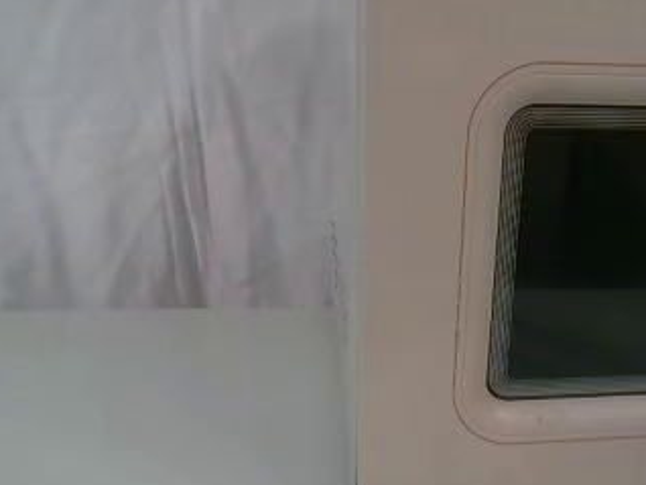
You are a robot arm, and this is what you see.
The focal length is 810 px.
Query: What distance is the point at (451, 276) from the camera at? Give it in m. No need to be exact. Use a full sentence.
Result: The point at (451, 276) sits 0.31m from the camera.
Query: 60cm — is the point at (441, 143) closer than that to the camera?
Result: yes
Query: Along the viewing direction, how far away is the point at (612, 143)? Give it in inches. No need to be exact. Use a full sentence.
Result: The point at (612, 143) appears at a camera distance of 12in.
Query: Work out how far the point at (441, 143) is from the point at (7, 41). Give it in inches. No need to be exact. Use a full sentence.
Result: The distance of the point at (441, 143) from the point at (7, 41) is about 18in.
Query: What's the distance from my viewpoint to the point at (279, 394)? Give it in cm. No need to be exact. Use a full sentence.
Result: The range from the camera to the point at (279, 394) is 50cm.
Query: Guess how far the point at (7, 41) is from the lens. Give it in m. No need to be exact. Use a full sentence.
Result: Looking through the camera, the point at (7, 41) is about 0.65m away.
